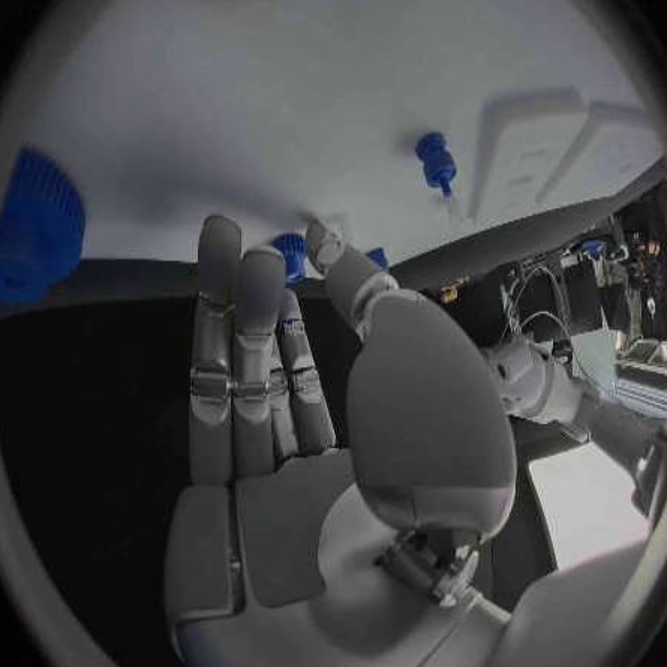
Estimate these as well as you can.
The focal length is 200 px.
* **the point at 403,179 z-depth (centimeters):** 9.0
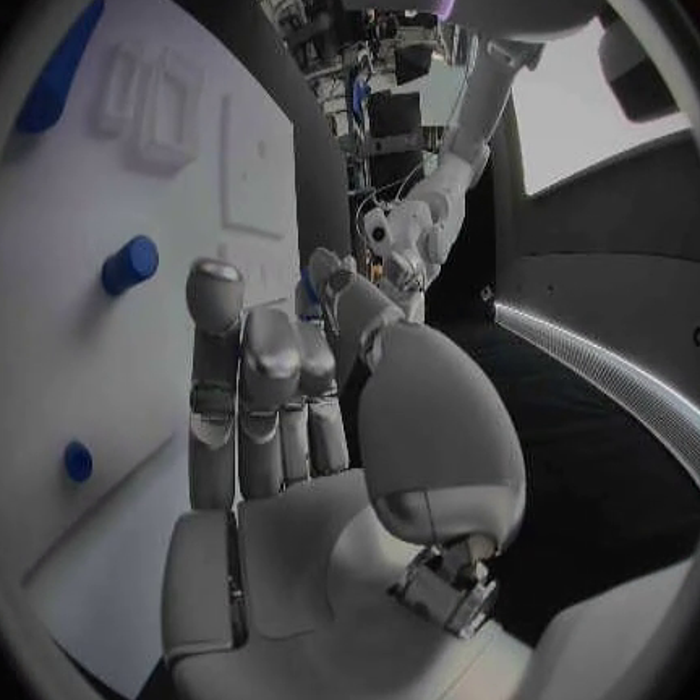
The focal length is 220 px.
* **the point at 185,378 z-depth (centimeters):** 13.1
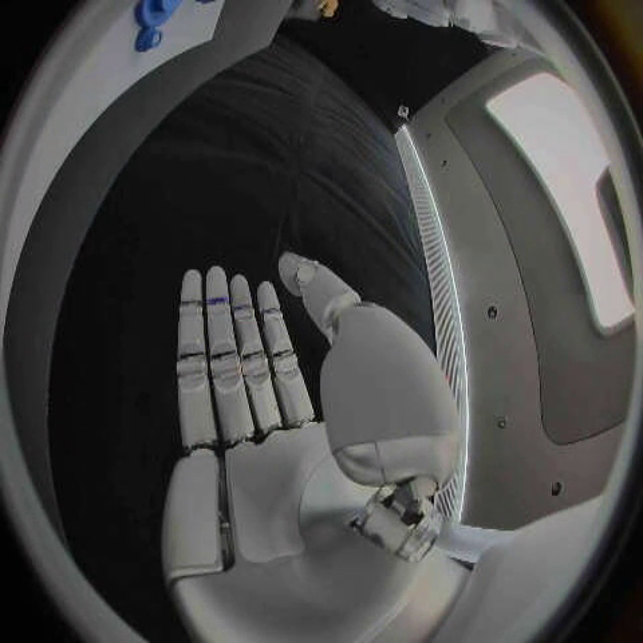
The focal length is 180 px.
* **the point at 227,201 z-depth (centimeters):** 55.2
